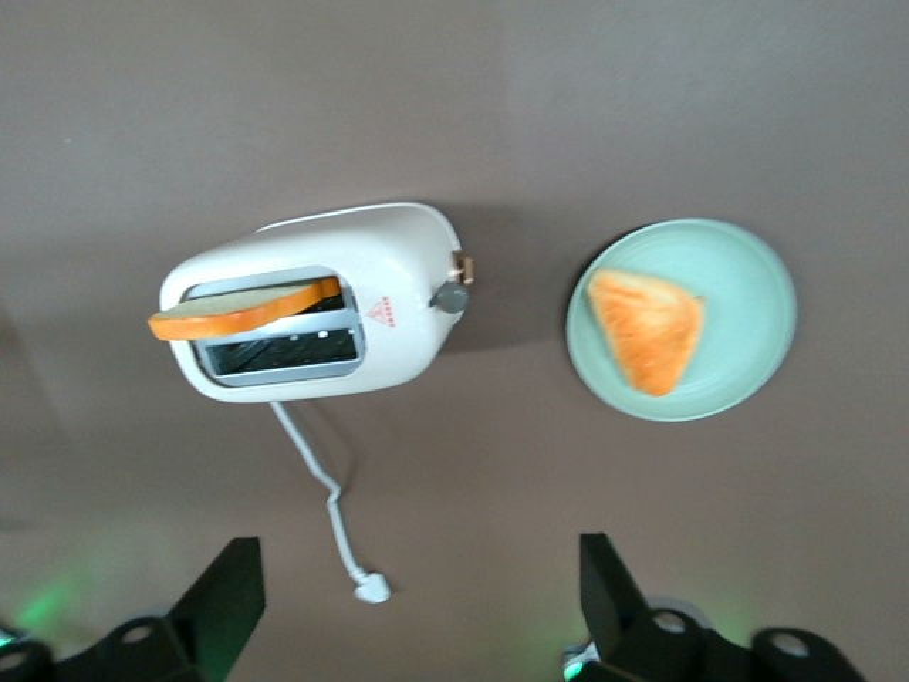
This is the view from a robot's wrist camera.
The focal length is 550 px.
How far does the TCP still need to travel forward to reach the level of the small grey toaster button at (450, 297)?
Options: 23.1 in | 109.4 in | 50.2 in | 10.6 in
10.6 in

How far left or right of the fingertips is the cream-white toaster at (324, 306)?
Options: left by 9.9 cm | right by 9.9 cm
left by 9.9 cm

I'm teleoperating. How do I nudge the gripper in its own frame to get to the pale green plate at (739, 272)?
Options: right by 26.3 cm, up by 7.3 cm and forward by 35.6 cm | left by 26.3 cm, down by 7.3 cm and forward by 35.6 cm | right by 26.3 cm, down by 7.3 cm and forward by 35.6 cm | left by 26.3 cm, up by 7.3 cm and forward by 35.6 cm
right by 26.3 cm, up by 7.3 cm and forward by 35.6 cm

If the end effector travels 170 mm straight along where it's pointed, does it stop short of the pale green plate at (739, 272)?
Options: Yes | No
Yes

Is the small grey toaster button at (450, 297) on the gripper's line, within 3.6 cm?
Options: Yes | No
No

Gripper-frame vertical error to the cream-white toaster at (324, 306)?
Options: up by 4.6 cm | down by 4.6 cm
up by 4.6 cm

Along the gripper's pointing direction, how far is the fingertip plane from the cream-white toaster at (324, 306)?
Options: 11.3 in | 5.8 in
11.3 in

